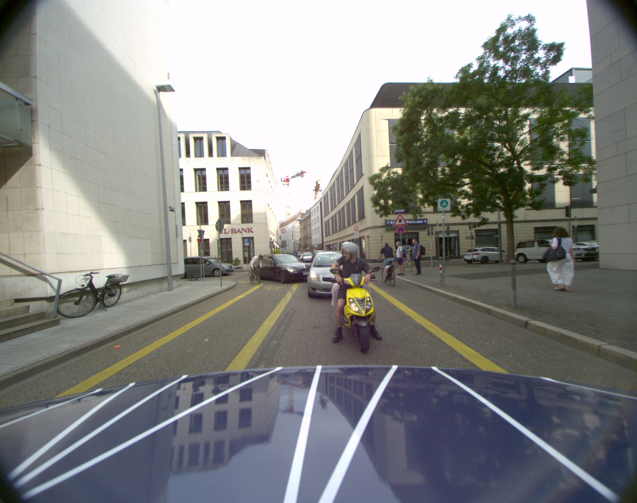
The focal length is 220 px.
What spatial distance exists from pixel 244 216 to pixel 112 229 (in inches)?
952

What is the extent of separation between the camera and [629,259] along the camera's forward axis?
26.2 feet

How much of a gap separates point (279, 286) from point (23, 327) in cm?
754

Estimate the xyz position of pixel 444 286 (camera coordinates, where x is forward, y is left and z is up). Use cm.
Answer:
(847, -474, -122)

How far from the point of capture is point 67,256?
567cm

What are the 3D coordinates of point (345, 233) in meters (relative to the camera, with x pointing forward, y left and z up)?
(41.34, -4.68, 3.80)

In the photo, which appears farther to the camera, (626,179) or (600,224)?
(600,224)

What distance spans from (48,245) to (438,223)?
29.4 m

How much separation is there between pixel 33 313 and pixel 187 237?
20.8m

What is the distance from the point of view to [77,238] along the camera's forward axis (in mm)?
5943

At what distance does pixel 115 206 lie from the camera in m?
7.17

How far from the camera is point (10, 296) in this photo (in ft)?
16.5

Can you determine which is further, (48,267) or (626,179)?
(626,179)

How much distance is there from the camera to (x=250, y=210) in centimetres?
2900

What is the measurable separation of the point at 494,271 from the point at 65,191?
16692mm

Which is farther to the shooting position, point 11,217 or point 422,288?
point 422,288

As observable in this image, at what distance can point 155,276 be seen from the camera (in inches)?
351

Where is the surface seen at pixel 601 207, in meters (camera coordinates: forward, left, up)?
(8.71, -10.96, 1.80)

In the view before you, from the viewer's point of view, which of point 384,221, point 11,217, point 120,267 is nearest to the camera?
point 11,217

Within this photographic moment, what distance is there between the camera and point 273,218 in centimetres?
3263

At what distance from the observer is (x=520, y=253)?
16563 millimetres

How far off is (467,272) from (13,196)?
15839 millimetres

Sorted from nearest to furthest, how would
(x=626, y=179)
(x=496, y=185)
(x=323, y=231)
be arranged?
(x=626, y=179) → (x=496, y=185) → (x=323, y=231)
